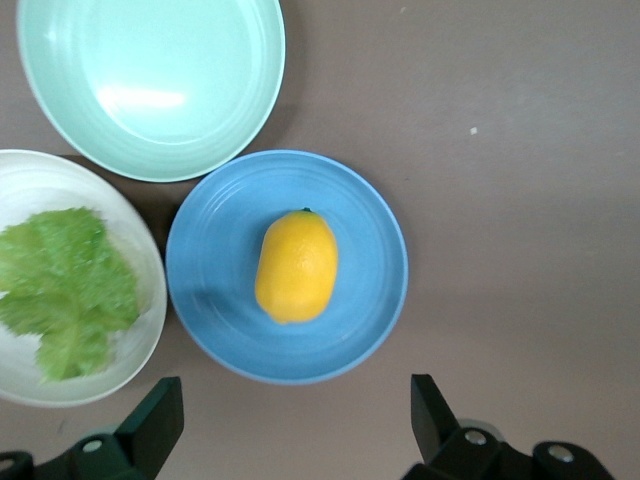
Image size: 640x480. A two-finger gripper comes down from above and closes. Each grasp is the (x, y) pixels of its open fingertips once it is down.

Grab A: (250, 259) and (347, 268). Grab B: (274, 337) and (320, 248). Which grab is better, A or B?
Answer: A

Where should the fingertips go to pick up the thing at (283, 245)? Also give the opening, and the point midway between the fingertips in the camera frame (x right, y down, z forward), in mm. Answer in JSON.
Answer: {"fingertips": [[247, 261], [350, 265]], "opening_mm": 82, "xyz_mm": [-19, 18, 309]}

